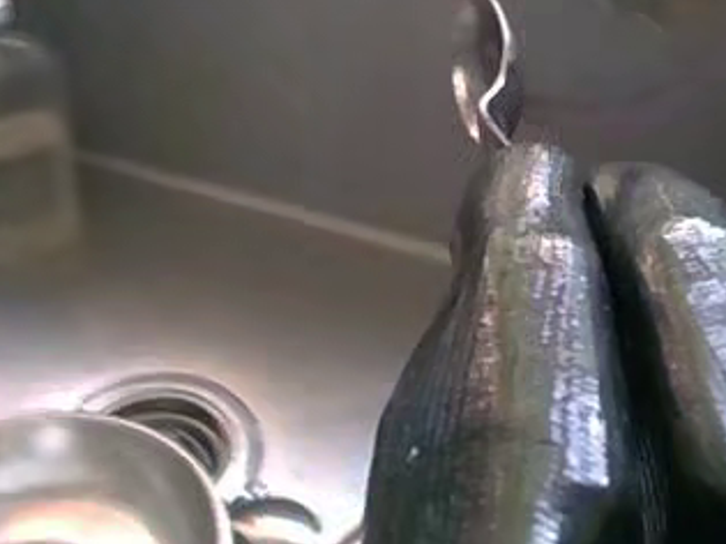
Prompt: Of the point at (51, 233) and the point at (231, 406), which one is farther from the camera?
Response: I'd go with the point at (51, 233).

Prompt: I'd like the distance from the camera to the point at (291, 434). (Unit: inches) A rough figure will do.
Response: It's 20 in away.

Prompt: Find the difference in distance from the camera, the point at (10, 374) versus the point at (452, 360). (Unit: inches) A rough figure will do.
Response: The point at (10, 374) sits 19 in further back.

Prompt: Quick check: how far is the point at (51, 233) from the point at (130, 374)? (Unit: inches) A rough figure will do.
Response: About 5 in, straight-line.

Prompt: Estimate, in the real 3D scene, the distance from the point at (231, 406) to the point at (10, 374). (Unit: inches) A rough figure will do.
Response: About 5 in apart.

